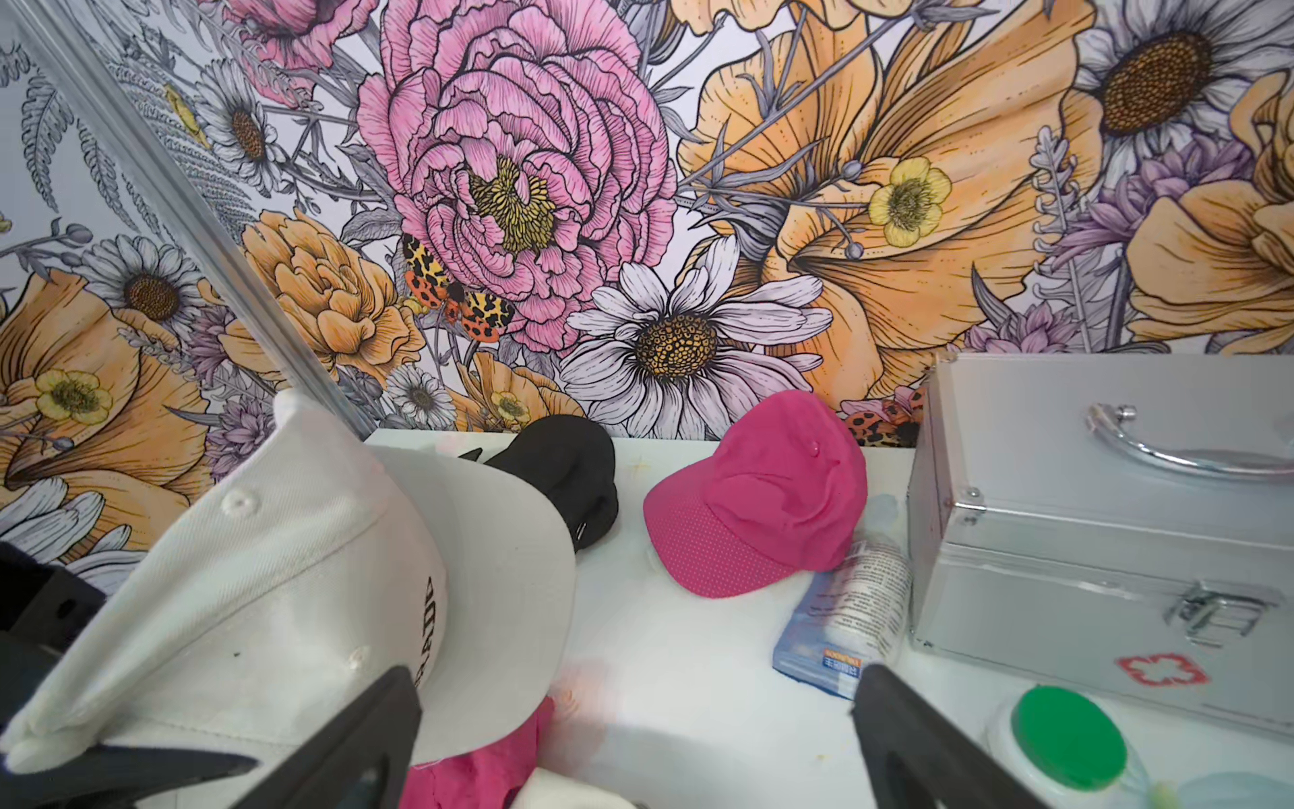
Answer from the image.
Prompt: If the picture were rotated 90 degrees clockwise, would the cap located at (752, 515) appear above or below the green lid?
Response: Above

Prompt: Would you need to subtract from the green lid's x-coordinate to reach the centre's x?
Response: Yes

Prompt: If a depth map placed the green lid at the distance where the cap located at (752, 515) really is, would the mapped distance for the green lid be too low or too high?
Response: Too high

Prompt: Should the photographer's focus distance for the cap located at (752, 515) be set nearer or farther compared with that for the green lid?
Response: Farther

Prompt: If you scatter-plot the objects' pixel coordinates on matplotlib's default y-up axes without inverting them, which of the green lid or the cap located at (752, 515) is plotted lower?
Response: The cap

